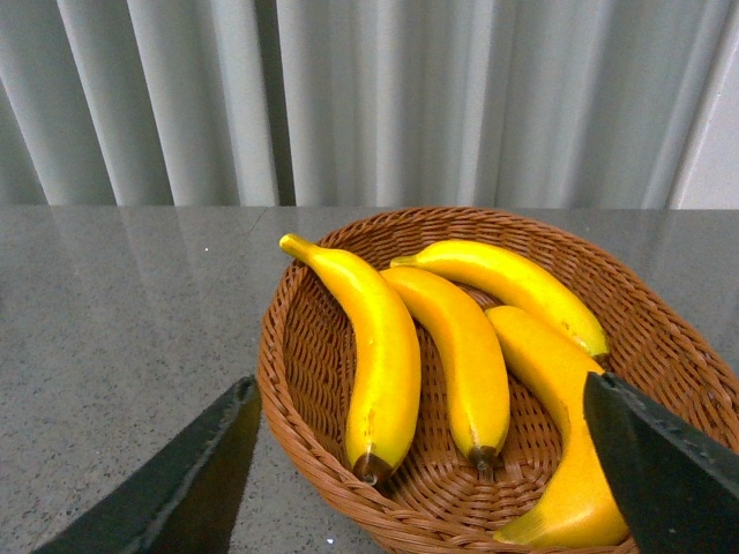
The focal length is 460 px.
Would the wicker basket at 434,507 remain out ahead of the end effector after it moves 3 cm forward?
Yes.

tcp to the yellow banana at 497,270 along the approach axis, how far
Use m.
0.264 m from the fingertips.

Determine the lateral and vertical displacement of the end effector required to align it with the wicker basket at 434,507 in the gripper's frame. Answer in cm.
It's 2.6 cm right and 15.4 cm down.

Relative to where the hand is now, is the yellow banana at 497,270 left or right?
I'd say right.

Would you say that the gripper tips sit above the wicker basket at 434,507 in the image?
Yes.

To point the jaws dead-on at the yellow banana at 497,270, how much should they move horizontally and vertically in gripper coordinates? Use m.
It's 0.097 m right and 0.115 m down in the gripper's frame.

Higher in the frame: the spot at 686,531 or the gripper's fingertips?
The gripper's fingertips are higher in the frame.

